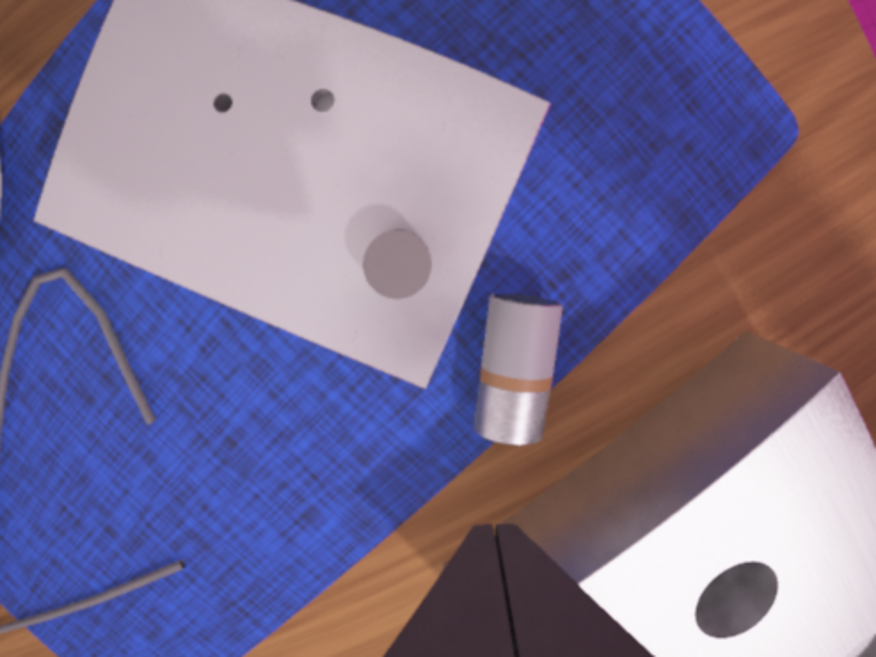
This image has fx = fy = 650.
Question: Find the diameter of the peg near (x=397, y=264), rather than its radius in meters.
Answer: 0.02 m

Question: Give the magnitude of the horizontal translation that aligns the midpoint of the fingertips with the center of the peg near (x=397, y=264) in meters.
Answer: 0.05 m

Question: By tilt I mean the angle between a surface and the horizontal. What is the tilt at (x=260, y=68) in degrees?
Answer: 0°

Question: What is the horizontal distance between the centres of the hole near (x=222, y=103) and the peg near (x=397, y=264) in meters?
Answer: 0.07 m

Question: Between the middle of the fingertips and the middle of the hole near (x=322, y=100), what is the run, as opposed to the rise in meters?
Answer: 0.10 m

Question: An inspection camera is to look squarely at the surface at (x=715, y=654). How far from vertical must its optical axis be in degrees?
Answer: 0°

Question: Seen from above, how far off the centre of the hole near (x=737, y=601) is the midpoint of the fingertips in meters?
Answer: 0.12 m

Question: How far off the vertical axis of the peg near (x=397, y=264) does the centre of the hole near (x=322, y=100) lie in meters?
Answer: 0.05 m

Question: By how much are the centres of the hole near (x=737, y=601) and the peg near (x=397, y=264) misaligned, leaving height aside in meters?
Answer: 0.16 m

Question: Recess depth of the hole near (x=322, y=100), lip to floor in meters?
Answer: 0.01 m

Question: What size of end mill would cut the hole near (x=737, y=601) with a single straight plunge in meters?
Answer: 0.03 m

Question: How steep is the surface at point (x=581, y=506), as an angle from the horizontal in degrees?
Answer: 90°

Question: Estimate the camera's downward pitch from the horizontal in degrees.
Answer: 79°

